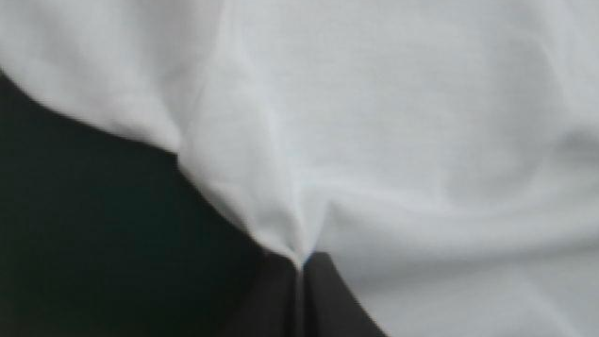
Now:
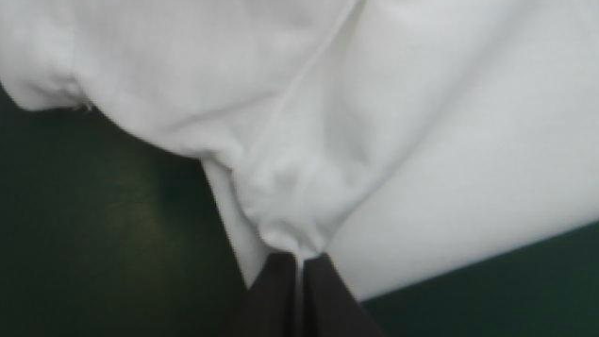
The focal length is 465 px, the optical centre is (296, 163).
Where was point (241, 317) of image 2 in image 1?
on the gripper
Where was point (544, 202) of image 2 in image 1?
out of view
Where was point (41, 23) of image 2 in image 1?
out of view
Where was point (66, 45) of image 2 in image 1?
out of view
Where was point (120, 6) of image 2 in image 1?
out of view
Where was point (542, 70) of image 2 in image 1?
out of view
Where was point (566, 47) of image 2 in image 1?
out of view
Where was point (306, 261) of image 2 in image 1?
on the gripper
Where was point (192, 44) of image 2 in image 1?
out of view
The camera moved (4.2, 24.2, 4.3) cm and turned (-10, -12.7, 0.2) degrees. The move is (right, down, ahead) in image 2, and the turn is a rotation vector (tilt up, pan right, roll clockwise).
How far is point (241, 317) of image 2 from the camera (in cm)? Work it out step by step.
In image 1: it moves with the camera, so can't triangulate
Estimated depth ~ 8.5 cm
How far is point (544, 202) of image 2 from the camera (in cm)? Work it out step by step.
In image 1: out of view, so can't triangulate
Estimated depth ~ 13.8 cm
